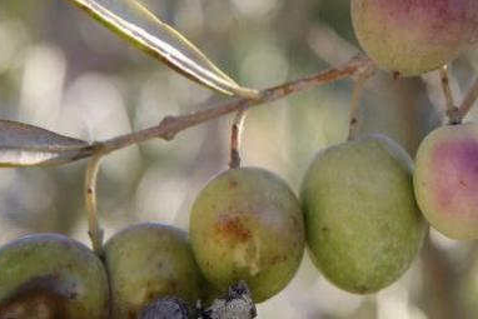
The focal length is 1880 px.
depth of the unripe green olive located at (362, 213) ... 11.2 inches.
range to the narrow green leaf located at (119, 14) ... 10.8 inches.
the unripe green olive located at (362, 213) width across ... 0.7 inches.
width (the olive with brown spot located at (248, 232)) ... 0.7 inches.
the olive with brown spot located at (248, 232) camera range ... 11.0 inches.
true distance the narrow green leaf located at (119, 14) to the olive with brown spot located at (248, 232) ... 1.5 inches.
